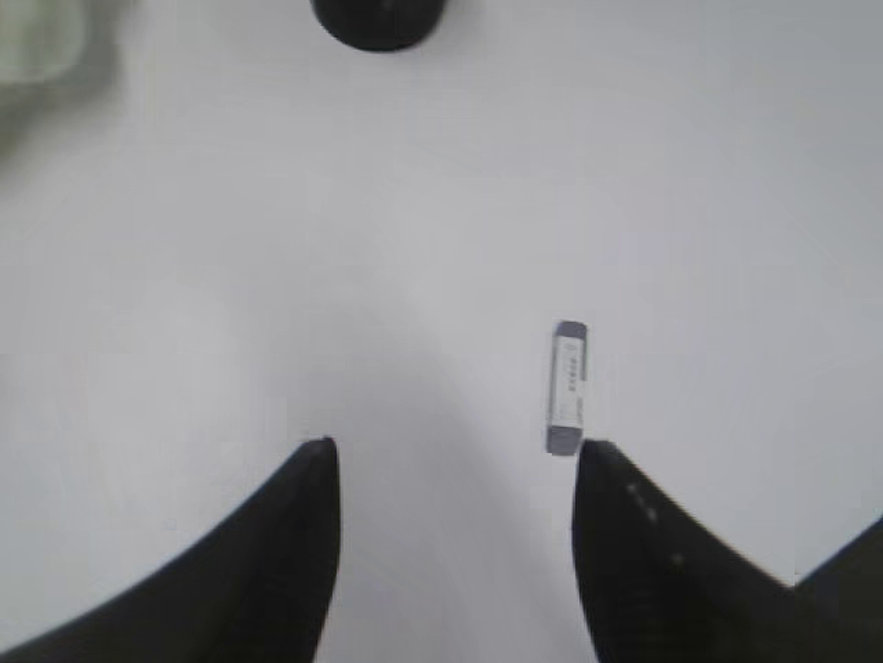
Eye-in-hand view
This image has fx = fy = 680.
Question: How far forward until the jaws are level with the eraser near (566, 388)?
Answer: 7.1 inches.

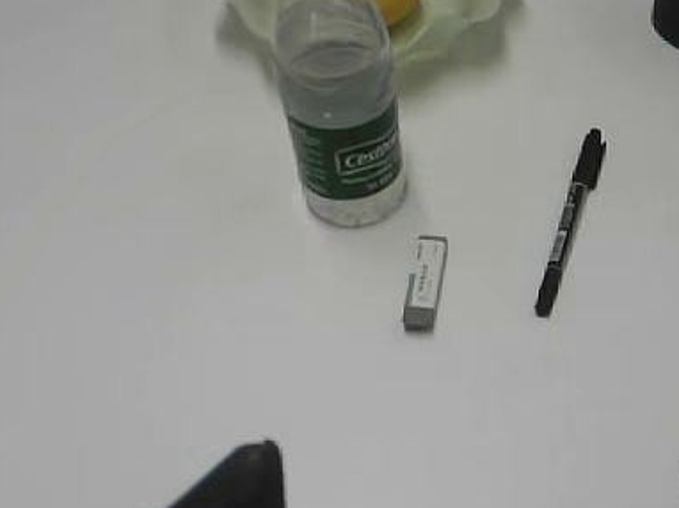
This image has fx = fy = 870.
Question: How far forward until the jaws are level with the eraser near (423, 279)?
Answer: 12.7 inches.

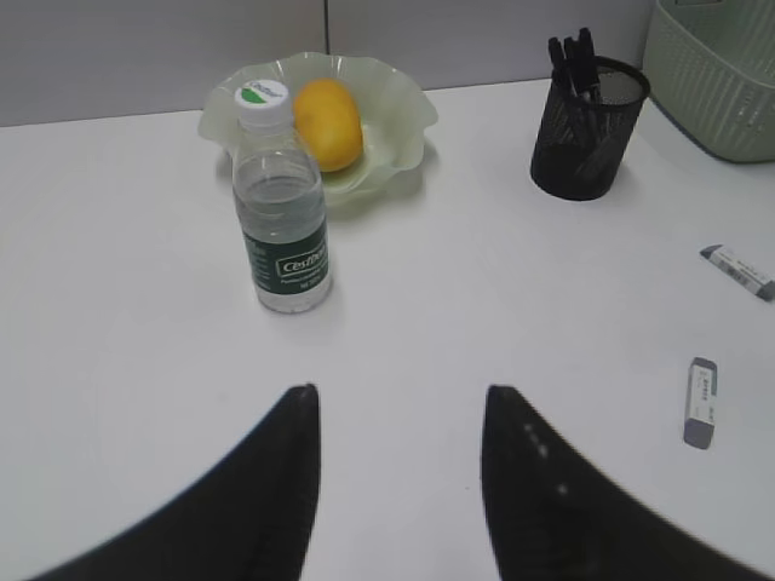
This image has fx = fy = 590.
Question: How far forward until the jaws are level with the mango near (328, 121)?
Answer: 16.5 inches.

